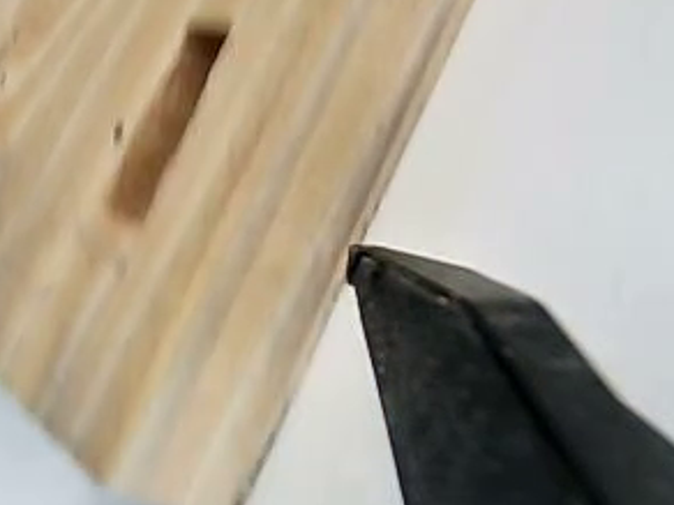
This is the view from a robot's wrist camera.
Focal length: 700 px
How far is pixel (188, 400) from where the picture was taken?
About 0.115 metres
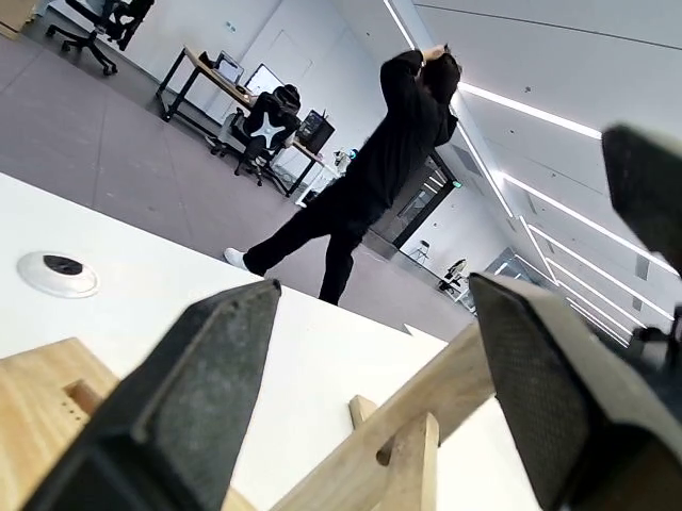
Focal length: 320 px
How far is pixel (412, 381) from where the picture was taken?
About 0.155 metres
